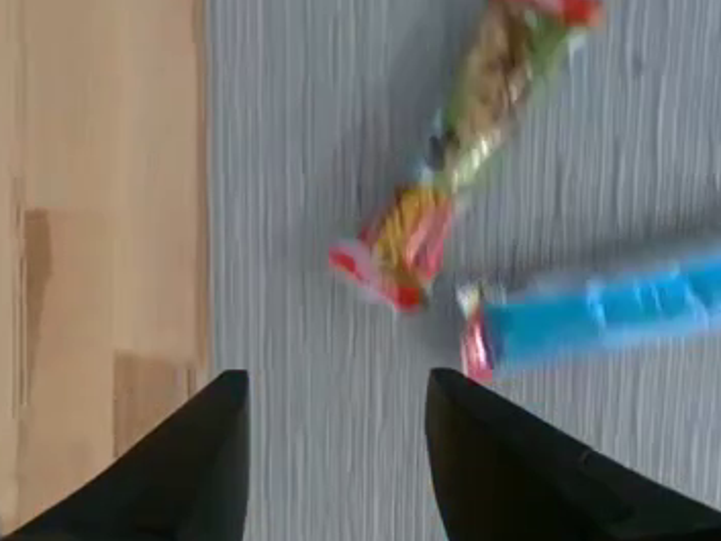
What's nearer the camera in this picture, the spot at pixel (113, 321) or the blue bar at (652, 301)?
blue bar at (652, 301)

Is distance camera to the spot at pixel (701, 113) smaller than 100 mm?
no

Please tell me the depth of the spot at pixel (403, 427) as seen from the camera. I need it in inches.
11.6

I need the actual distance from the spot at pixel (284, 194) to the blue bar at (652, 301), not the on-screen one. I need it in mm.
146

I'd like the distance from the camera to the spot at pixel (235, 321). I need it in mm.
297

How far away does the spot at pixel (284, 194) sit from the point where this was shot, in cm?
28.4

